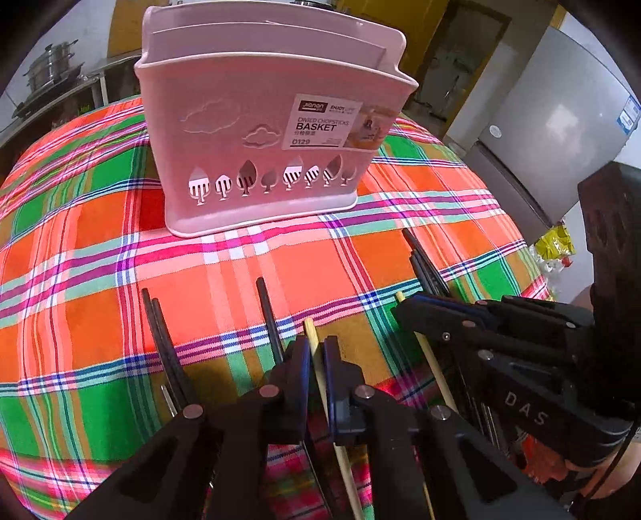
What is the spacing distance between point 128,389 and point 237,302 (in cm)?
7.9

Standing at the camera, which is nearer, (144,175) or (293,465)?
(293,465)

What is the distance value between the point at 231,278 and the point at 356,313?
0.075 meters

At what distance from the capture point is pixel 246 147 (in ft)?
0.355

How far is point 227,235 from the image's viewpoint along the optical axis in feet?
0.479

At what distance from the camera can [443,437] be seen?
0.176 feet

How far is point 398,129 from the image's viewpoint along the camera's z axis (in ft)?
0.903

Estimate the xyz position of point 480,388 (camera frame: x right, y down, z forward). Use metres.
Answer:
(0.063, 0.042, 0.074)

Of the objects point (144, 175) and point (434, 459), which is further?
point (144, 175)

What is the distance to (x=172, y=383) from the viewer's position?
98 millimetres

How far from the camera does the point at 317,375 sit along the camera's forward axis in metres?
0.113

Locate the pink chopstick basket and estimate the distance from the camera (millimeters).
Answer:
(257, 132), 102 millimeters

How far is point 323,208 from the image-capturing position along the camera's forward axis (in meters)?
0.173

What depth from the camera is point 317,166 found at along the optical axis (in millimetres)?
140

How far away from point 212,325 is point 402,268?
0.423ft

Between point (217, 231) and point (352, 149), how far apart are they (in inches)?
3.91

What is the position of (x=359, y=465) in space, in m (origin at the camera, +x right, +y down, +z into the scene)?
(0.022, 0.097, 0.100)

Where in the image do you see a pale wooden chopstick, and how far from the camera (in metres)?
(311, 340), 0.124 metres

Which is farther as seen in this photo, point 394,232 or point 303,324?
point 394,232
